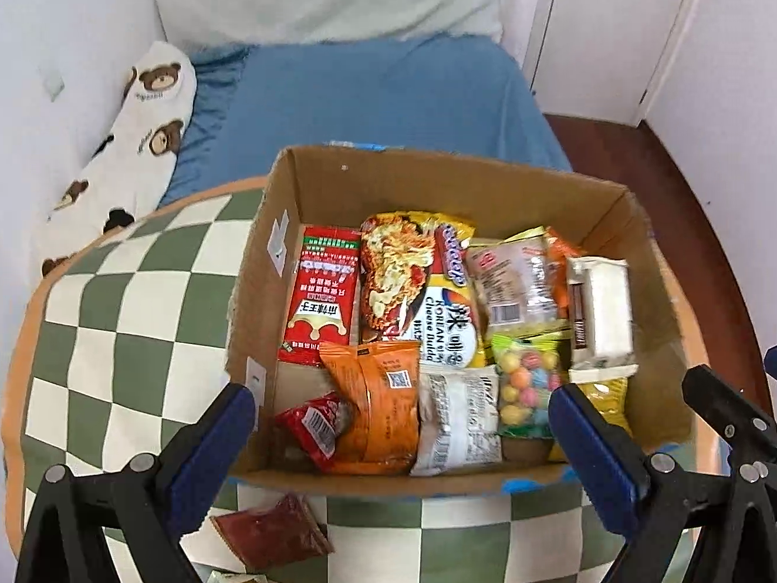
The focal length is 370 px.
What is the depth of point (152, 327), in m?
0.362
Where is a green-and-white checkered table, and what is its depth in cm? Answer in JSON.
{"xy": [105, 351], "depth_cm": 34.8}
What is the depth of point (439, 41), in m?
1.563
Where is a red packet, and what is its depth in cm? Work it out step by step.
Location: (324, 307)
Edges: (292, 290), (354, 303)
Apparent size = sqrt((354 - 292)^2 + (303 - 290)^2) = 63 px
Physical size ≈ 7.4 cm
Distance = focal length * physical size / apparent size = 370 * 7.4 / 63 = 43.5 cm
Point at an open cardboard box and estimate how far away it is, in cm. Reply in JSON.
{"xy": [375, 178], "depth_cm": 41.9}
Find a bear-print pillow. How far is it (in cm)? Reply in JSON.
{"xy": [127, 146], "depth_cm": 105.4}
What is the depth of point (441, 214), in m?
0.464
